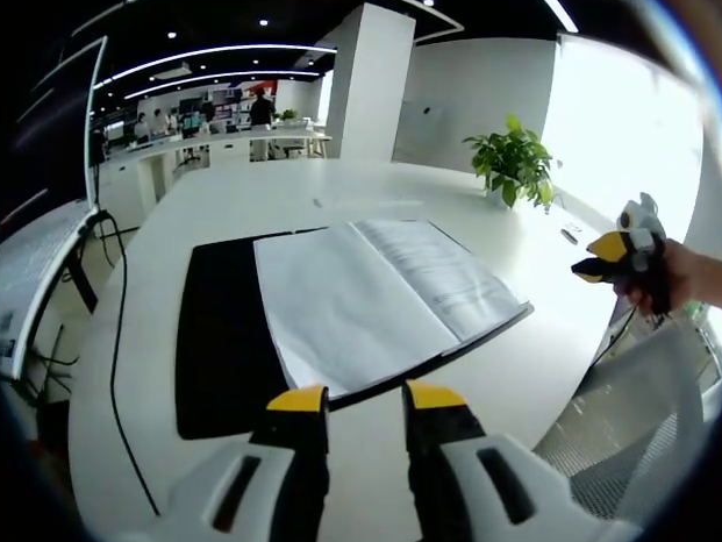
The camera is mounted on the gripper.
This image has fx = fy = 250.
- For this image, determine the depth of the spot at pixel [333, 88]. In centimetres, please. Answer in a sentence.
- It's 249.6 cm away.
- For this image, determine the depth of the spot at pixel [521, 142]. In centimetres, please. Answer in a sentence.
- It's 68.9 cm away.
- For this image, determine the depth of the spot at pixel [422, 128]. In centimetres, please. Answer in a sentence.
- It's 299.4 cm away.
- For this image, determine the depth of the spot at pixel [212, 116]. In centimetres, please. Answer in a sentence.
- It's 341.0 cm away.
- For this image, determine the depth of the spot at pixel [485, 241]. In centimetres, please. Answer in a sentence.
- It's 51.4 cm away.
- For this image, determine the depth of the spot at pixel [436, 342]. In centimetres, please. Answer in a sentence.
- It's 24.9 cm away.
